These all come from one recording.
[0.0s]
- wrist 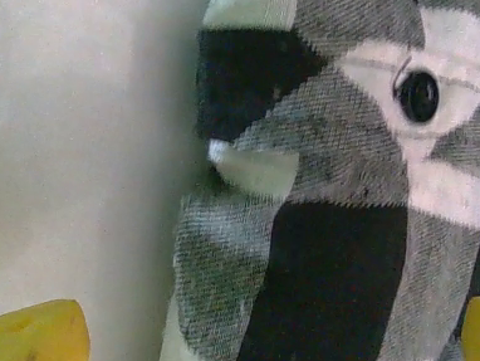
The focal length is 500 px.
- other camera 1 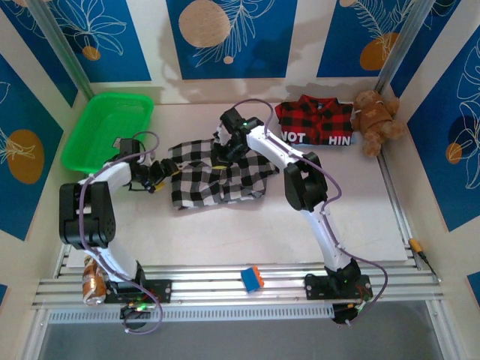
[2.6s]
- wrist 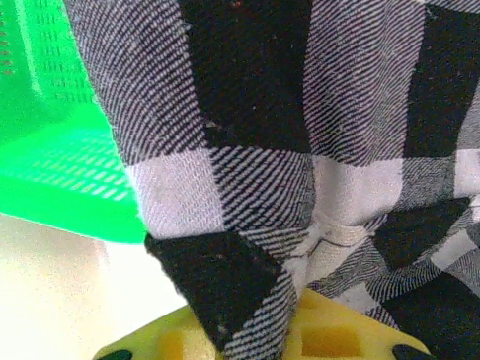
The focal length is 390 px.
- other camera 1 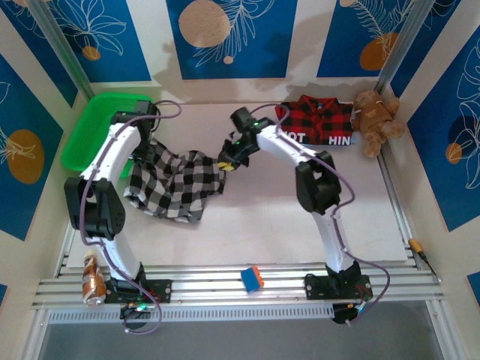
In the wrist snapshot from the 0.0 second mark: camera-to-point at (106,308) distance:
5.0 inches.
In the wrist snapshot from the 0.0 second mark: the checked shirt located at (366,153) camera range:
4.0 inches.
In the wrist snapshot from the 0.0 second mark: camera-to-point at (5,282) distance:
4.3 inches.
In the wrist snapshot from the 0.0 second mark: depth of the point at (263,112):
3.8 inches.
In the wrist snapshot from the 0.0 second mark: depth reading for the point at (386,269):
4.5 inches.
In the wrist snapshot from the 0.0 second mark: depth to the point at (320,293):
4.2 inches.
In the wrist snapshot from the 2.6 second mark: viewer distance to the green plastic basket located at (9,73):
11.6 inches.
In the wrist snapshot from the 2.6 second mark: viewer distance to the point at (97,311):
15.4 inches.
